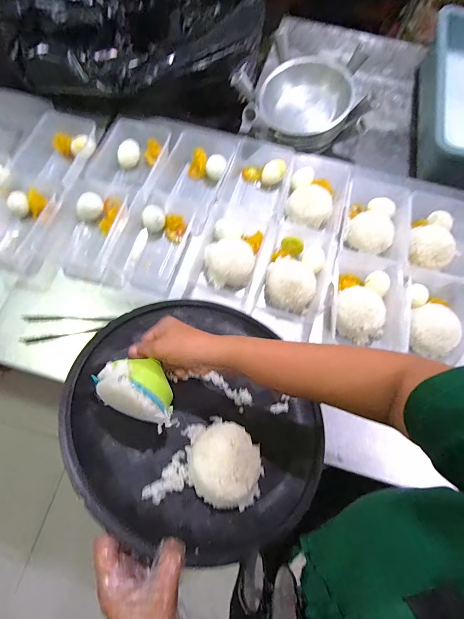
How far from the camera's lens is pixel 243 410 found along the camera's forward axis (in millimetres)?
465

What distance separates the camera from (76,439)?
35.5cm

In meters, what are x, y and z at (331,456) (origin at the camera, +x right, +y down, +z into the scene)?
(0.152, 0.224, 0.492)

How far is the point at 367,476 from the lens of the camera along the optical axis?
1.586 ft

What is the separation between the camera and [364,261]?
0.59m

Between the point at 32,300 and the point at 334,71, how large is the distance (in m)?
0.78

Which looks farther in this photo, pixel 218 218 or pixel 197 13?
pixel 197 13

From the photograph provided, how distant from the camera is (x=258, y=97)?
708mm

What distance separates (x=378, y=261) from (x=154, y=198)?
438mm

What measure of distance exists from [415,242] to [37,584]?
1.66 metres

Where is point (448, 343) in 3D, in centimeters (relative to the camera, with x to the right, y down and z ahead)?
(34.2, 5.4, 51.0)

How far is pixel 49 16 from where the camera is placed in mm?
671

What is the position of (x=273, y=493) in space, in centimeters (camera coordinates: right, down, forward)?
(5.1, 22.9, 40.2)

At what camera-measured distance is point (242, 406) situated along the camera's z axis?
46.7cm

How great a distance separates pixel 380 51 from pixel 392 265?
0.84 m

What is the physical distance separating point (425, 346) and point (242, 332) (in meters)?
0.30

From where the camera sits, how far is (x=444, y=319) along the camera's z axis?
529 mm

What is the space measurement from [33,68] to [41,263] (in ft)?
1.53

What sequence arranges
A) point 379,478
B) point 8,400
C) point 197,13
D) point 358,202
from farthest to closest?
1. point 8,400
2. point 197,13
3. point 358,202
4. point 379,478

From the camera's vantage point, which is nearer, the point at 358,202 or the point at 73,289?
the point at 73,289

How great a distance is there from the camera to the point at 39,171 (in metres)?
0.67

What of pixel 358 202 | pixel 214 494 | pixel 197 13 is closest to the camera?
pixel 214 494
